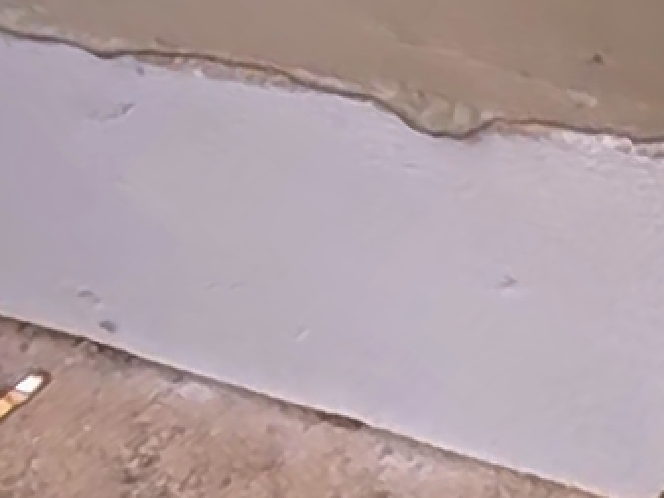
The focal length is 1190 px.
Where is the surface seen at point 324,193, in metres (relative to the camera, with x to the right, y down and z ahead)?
(-0.003, -0.019, 0.403)

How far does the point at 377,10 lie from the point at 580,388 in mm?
153

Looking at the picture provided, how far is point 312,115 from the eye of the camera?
0.37m

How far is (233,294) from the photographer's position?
0.47 m

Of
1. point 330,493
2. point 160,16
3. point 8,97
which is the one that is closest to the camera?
point 160,16

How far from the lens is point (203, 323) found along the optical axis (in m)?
0.49

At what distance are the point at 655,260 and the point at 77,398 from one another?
0.911 feet

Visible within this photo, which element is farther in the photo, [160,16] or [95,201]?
[95,201]

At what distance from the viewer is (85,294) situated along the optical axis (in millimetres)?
511

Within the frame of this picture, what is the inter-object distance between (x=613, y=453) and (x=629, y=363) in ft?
0.20

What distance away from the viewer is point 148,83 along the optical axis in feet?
1.27

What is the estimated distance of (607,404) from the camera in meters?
0.43

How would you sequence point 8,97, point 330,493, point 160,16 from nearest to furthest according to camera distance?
point 160,16 → point 8,97 → point 330,493

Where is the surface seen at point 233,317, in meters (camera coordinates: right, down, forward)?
(-0.040, 0.027, 0.483)

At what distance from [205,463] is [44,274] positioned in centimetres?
10.6

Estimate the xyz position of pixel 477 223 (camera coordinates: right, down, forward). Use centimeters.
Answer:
(4.6, -0.8, 38.2)

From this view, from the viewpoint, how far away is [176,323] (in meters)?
0.50

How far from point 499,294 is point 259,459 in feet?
0.53

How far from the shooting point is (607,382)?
42.0 centimetres

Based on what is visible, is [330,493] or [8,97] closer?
[8,97]

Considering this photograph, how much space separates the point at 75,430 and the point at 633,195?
285 millimetres

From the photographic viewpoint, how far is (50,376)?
0.54 m
